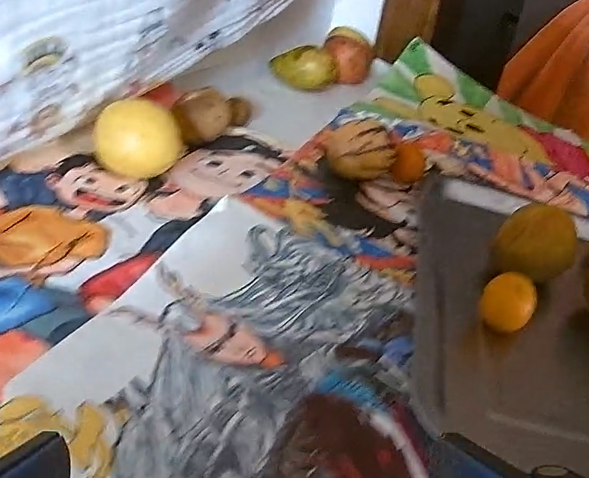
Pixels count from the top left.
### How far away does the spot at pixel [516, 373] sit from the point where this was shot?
11.2 inches

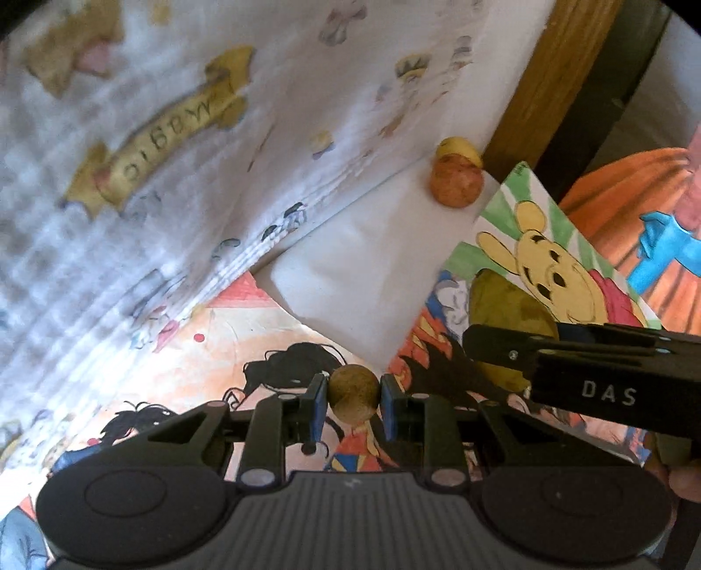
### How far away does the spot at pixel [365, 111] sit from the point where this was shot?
6.8 inches

